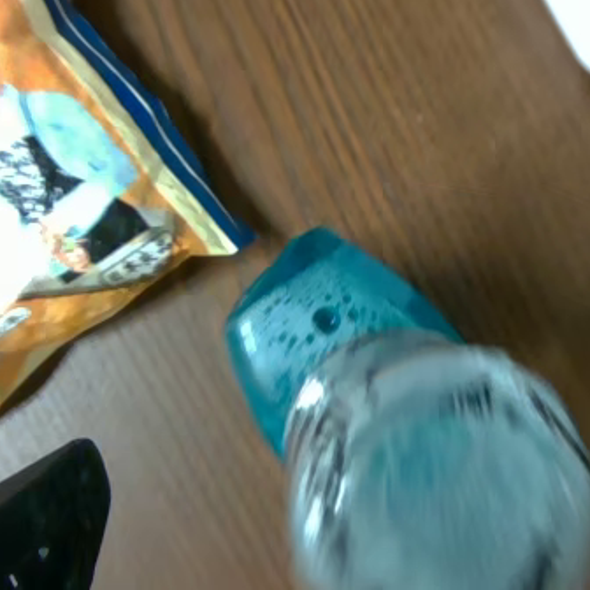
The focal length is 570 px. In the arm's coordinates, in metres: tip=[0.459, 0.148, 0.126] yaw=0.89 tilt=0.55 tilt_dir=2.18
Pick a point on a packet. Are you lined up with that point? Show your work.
Packet: pixel (18, 201)
Spot straight below the gripper: (324, 391)
Gap right in the picture ≈ -0.099 m
Gap up in the picture ≈ 0.063 m
Picture right, in the arm's axes = (cos(yaw), sin(yaw)) = (cos(0.89), sin(0.89)) = (0.629, 0.777)
Picture up, in the arm's axes = (-sin(yaw), cos(yaw)) = (-0.777, 0.629)
Move = gap right × picture right + gap up × picture up = -0.099 × (0.629, 0.777) + 0.063 × (-0.777, 0.629) = (-0.111, -0.037) m
Target = tip + move = (0.459, 0.148) + (-0.111, -0.037) = (0.348, 0.111) m
Distance to move = √((-0.111)² + (-0.037)²) = 0.117 m
Lined up (within 0.02 m)? 0.117 ≥ 0.02, so no
